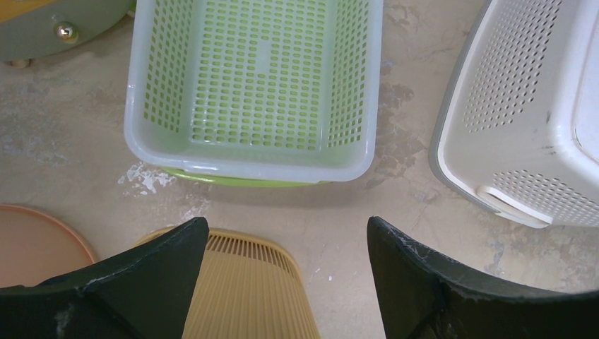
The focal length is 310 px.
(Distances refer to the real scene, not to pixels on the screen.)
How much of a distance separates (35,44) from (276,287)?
1.255ft

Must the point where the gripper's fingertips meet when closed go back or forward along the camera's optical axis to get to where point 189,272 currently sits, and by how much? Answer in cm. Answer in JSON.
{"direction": "back", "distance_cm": 2.8}

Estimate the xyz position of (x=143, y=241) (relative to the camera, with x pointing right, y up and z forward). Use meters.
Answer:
(-0.198, -0.085, 0.371)

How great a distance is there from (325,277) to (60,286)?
40.0 centimetres

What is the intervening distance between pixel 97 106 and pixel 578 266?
78.6 centimetres

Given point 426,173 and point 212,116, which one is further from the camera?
point 426,173

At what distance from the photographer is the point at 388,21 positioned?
481 millimetres

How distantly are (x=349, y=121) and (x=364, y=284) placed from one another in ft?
0.780

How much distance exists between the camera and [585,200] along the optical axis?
34.4 cm

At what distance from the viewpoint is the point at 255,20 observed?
44.0 centimetres

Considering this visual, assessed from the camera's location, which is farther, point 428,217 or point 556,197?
point 428,217

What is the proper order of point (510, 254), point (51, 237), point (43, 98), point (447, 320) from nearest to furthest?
point (447, 320)
point (51, 237)
point (43, 98)
point (510, 254)

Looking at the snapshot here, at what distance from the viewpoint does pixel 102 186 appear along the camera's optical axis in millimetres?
391

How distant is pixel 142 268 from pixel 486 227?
20.82 inches

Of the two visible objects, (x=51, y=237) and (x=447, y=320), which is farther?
(x=51, y=237)

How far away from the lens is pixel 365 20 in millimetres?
372

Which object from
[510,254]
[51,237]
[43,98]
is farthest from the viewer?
[510,254]

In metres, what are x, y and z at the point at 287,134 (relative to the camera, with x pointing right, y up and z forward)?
(-0.024, 0.055, 0.436)

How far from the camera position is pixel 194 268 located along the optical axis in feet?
0.413

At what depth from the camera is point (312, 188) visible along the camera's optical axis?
0.440 m

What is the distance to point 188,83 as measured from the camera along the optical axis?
0.412 m

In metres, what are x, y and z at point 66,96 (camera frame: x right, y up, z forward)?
(-0.308, 0.099, 0.391)

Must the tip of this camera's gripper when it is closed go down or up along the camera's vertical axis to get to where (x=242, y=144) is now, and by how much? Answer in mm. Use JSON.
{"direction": "up", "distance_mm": 63}

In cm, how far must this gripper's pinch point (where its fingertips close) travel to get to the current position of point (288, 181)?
18.0

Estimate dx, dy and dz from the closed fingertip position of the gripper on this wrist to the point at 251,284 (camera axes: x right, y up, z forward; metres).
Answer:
(-0.038, -0.072, 0.110)

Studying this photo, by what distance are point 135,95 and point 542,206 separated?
0.515 m

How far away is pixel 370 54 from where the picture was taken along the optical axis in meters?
0.355
